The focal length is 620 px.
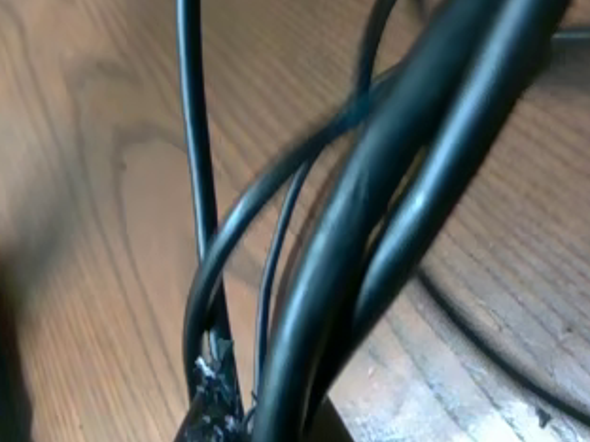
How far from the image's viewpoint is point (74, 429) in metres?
0.31

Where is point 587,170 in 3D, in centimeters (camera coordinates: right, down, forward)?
(7.9, -1.4, 17.4)

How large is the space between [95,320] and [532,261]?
230mm

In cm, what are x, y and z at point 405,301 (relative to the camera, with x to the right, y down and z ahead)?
(3.5, 2.6, 20.2)

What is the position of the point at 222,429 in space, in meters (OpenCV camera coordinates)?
(-0.010, 0.027, 0.079)

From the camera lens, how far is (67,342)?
1.106 ft

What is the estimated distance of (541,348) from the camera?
0.562ft

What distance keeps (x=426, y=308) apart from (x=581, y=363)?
4.7cm

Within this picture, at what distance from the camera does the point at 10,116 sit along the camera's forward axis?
0.47 m

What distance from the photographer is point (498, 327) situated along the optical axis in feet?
0.59

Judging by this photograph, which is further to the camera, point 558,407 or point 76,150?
point 76,150

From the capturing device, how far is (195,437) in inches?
3.07

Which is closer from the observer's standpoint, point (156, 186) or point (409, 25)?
point (409, 25)

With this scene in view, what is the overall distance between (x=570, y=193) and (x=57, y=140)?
1.097 ft

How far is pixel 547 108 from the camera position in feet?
0.61

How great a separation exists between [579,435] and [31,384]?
0.30 metres

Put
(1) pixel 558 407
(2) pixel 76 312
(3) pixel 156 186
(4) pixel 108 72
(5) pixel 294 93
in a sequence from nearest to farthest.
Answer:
1. (1) pixel 558 407
2. (5) pixel 294 93
3. (3) pixel 156 186
4. (2) pixel 76 312
5. (4) pixel 108 72

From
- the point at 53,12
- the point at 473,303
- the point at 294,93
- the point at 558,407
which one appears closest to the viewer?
the point at 558,407

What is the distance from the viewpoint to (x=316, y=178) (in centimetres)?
24.4

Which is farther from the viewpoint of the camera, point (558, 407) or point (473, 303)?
point (473, 303)

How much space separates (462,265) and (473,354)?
0.087 ft

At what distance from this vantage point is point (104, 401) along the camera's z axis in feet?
0.99

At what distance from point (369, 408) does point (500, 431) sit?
0.140ft
